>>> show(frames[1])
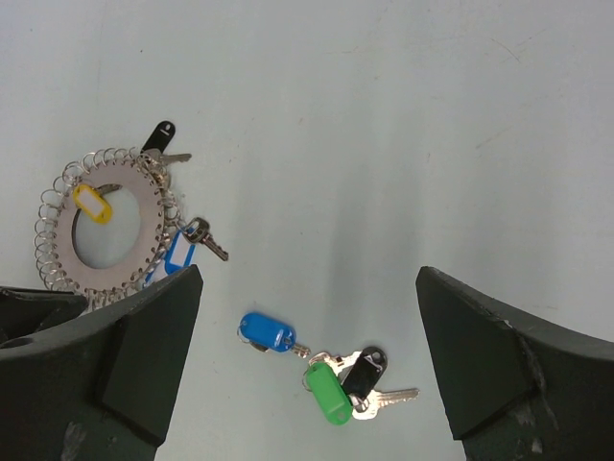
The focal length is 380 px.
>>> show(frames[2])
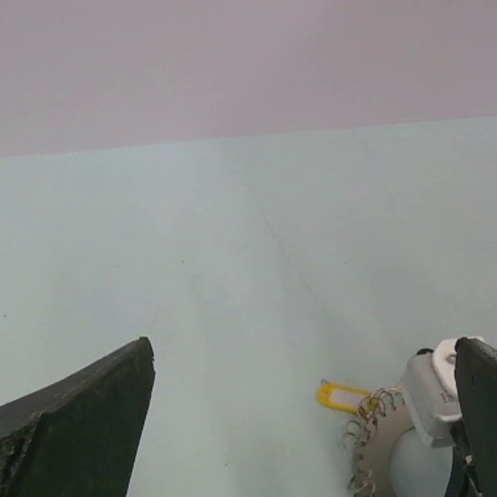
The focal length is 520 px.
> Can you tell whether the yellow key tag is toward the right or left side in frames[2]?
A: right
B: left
A
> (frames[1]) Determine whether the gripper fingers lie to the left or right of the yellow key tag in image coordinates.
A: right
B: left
A
